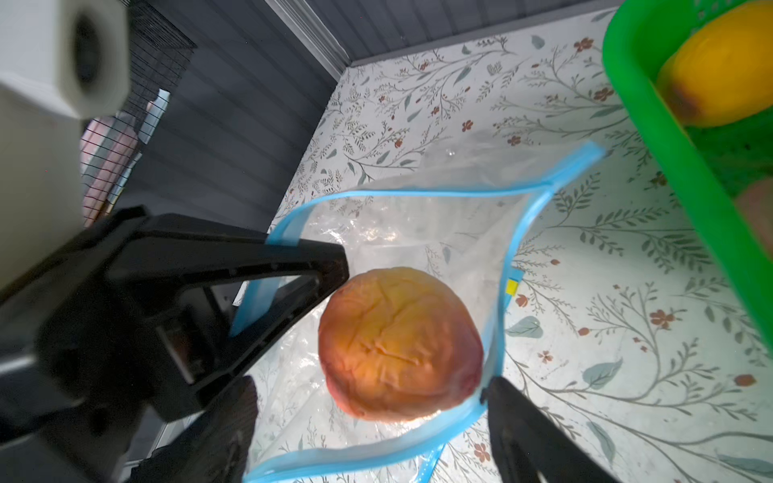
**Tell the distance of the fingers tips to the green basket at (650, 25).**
Around 12.0 inches to the green basket at (650, 25).

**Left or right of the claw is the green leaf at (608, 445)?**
That's right.

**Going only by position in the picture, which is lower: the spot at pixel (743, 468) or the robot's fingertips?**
In the picture, the spot at pixel (743, 468) appears lower than the robot's fingertips.

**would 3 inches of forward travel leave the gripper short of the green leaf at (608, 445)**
no

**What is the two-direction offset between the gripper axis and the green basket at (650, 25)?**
The gripper should go 8.1 inches right and 5.1 inches up.

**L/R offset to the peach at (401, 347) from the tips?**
It comes to 0.3 inches right.

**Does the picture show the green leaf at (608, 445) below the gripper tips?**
Yes.

